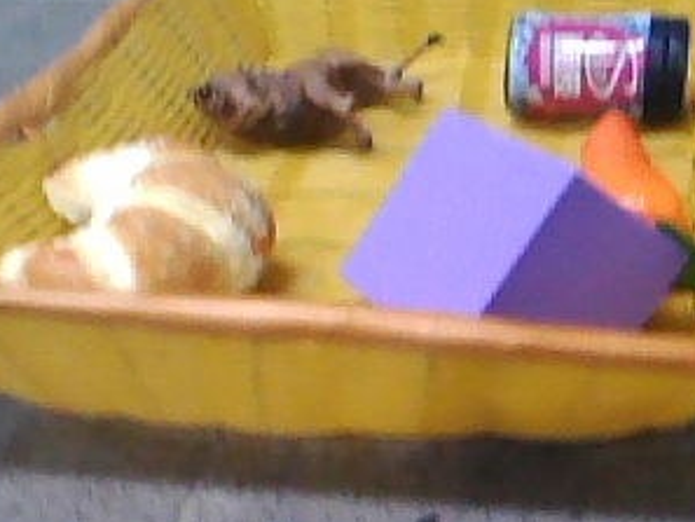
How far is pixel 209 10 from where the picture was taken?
0.582 metres

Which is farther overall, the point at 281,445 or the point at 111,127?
the point at 111,127

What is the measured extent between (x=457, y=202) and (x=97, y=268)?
0.112 meters

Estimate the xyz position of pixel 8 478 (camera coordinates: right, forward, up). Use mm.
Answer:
(-100, 340, -64)

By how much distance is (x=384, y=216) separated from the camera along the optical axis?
33.3 cm

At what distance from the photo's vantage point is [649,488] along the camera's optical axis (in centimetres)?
31.9

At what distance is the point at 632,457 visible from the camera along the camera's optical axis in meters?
0.332

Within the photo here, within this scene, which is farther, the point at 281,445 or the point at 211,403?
the point at 281,445

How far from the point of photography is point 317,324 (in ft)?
0.915

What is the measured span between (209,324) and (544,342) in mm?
82

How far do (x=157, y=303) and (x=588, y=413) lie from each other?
0.116 meters

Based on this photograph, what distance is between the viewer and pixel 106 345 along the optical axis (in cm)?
30.3

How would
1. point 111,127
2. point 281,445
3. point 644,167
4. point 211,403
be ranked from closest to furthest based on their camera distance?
point 211,403 < point 281,445 < point 644,167 < point 111,127

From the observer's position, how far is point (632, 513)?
1.019 feet

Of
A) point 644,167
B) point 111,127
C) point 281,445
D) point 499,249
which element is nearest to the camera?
point 499,249

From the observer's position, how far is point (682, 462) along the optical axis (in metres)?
0.329

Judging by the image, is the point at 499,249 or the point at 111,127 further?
the point at 111,127

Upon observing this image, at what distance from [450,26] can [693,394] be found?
0.362 m

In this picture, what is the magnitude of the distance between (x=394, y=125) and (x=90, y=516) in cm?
27.8

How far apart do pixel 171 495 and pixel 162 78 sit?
0.252 meters

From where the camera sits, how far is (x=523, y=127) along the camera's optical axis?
1.750ft

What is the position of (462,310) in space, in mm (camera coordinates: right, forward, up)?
(30, 298, -13)

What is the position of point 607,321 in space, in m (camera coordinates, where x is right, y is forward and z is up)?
(0.072, 0.318, -0.017)
